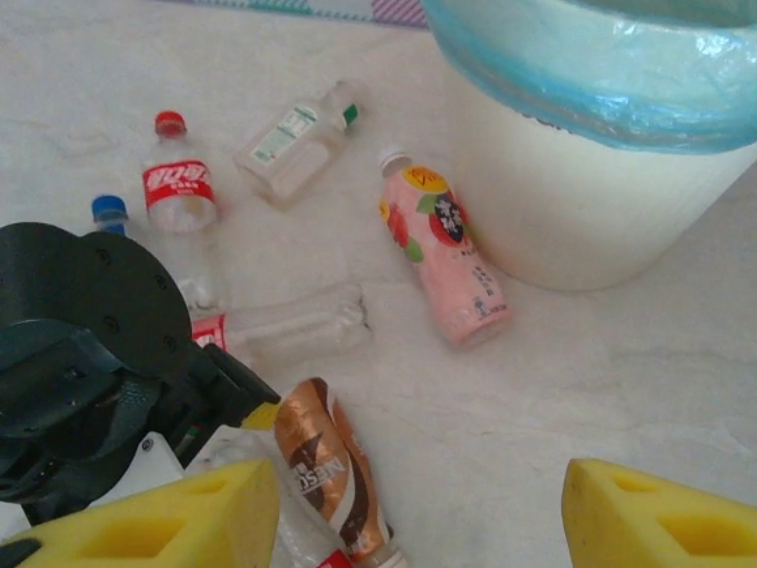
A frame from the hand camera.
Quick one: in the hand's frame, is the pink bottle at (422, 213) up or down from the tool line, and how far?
6.4 centimetres down

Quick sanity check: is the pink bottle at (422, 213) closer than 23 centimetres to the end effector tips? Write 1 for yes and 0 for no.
0

